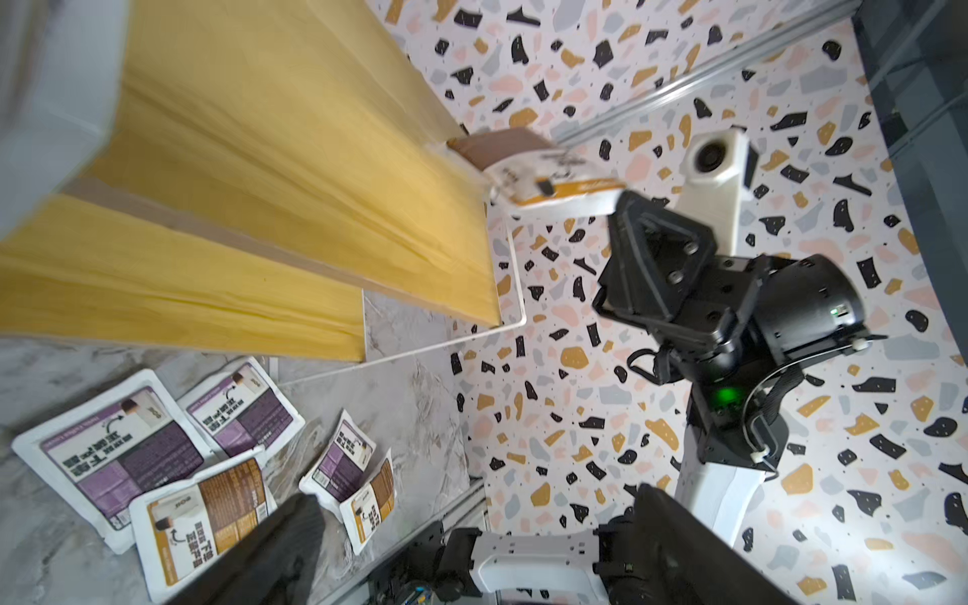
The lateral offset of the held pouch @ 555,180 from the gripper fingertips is 38 millimeters right.
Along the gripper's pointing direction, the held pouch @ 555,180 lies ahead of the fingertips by 114 millimeters.
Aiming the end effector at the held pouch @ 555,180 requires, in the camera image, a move up.
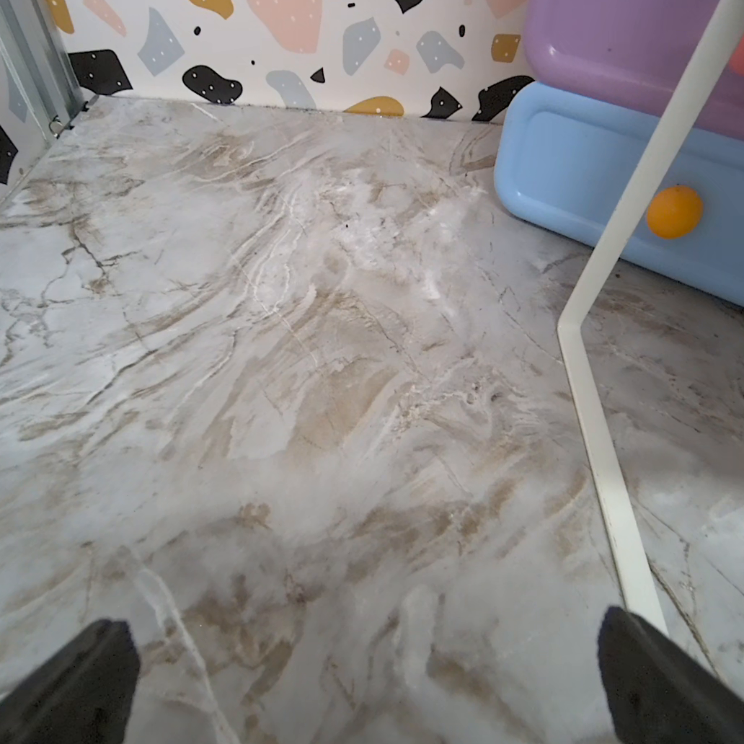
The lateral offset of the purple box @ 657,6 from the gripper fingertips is 122 millimeters right.
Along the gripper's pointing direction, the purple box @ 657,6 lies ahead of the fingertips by 183 millimeters.
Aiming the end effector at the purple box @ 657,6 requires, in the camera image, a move up.
